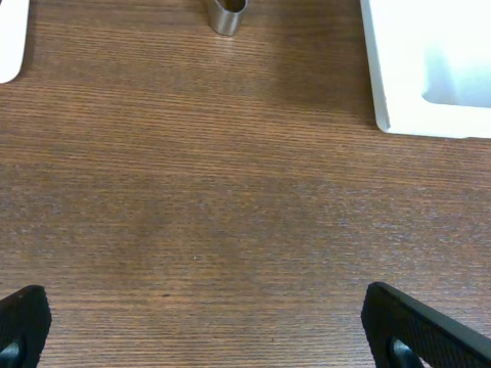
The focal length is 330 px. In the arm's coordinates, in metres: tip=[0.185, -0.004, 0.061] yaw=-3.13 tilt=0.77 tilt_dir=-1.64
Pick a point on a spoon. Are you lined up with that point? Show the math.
Spoon: pixel (1, 59)
Going straight down, the gripper lands at: (194, 298)
Gap right in the picture: about -0.115 m
Gap up in the picture: about 0.130 m
Picture right, in the arm's axes = (cos(yaw), sin(yaw)) = (cos(-3.13), sin(-3.13)) = (-1.000, -0.012)
Picture up, in the arm's axes = (-sin(yaw), cos(yaw)) = (0.012, -1.000)
Move = gap right * picture right + gap up * picture up = -0.115 * (-1.000, -0.012) + 0.130 * (0.012, -1.000) = (0.117, -0.129) m
Goal = tip + move = (0.185, -0.004) + (0.117, -0.129) = (0.302, -0.133) m
Distance to move = sqrt(0.117^2 + (-0.129)^2) = 0.174 m
Lined up (within 0.02 m)? 0.174 >= 0.02, so no
